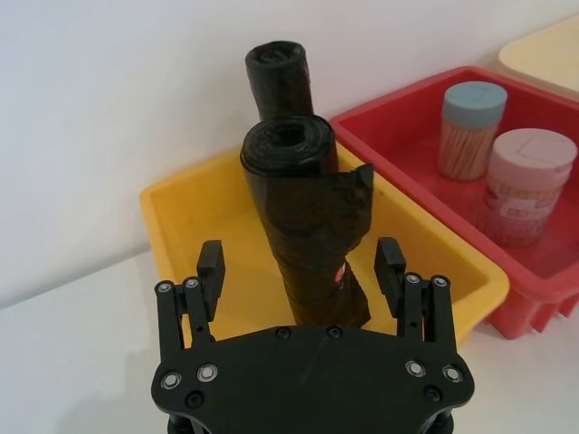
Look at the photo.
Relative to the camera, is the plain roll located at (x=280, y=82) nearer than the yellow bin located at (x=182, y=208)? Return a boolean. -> True
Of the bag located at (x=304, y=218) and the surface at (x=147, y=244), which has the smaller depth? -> Going with the bag located at (x=304, y=218).
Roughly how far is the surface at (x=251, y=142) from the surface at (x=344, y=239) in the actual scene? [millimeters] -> Straight line: 63 millimeters.
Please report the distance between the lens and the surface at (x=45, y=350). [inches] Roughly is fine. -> Depth: 12 inches.
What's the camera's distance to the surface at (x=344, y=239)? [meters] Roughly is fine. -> Roughly 0.17 meters from the viewpoint.
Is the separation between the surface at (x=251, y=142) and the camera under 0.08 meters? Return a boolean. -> False
